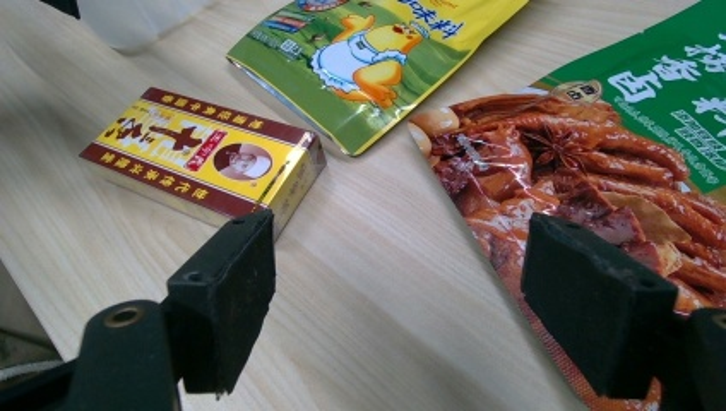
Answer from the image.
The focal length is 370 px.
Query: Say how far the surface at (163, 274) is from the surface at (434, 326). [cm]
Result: Roughly 13.1 centimetres.
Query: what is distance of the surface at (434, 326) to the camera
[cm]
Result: Roughly 15.3 centimetres.
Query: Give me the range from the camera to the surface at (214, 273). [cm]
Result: Roughly 6.8 centimetres.
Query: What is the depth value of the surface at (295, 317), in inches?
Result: Roughly 6.4 inches.
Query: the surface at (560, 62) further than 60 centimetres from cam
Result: No.
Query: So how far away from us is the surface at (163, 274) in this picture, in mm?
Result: Roughly 181 millimetres.
